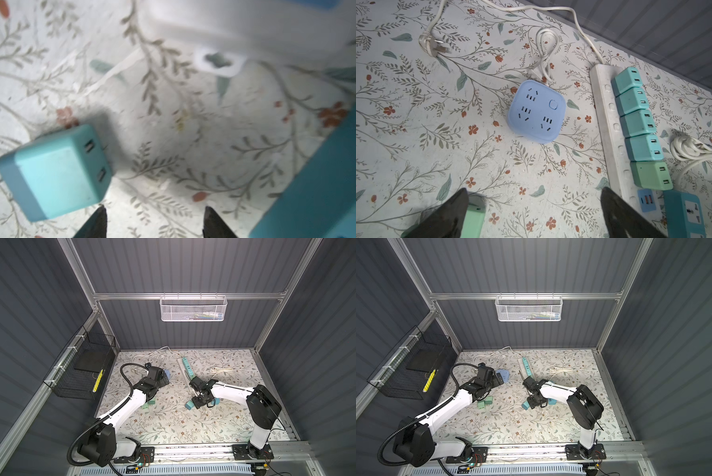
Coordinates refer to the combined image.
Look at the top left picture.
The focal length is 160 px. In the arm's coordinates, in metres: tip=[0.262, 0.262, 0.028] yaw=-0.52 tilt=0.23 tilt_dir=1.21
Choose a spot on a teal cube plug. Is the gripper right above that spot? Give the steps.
Teal cube plug: pixel (55, 170)
Spot straight below the gripper: (154, 194)
Error right in the image ≈ -0.051 m
Error up in the image ≈ 0.029 m
Image right, in the arm's axes = (cos(yaw), sin(yaw)) = (cos(-0.52), sin(-0.52)) = (0.868, -0.497)
Image up, in the arm's axes = (-sin(yaw), cos(yaw)) = (0.497, 0.868)
Move = error right * image right + error up * image up = -0.051 * (0.868, -0.497) + 0.029 * (0.497, 0.868) = (-0.030, 0.051) m
Target = tip + move = (0.262, 0.262) + (-0.030, 0.051) = (0.232, 0.313) m
Length of the move = sqrt((-0.030)^2 + 0.051^2) = 0.059 m
Lined up (within 0.02 m)? 0.059 >= 0.02, so no
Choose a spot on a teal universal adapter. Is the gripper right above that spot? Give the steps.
Teal universal adapter: pixel (328, 183)
Spot straight below the gripper: (154, 194)
Error right in the image ≈ 0.099 m
Error up in the image ≈ 0.020 m
Image right, in the arm's axes = (cos(yaw), sin(yaw)) = (cos(-0.52), sin(-0.52)) = (0.868, -0.497)
Image up, in the arm's axes = (-sin(yaw), cos(yaw)) = (0.497, 0.868)
Move = error right * image right + error up * image up = 0.099 * (0.868, -0.497) + 0.020 * (0.497, 0.868) = (0.096, -0.032) m
Target = tip + move = (0.262, 0.262) + (0.096, -0.032) = (0.358, 0.230) m
Length of the move = sqrt(0.096^2 + (-0.032)^2) = 0.101 m
Lined up (within 0.02 m)? 0.101 >= 0.02, so no
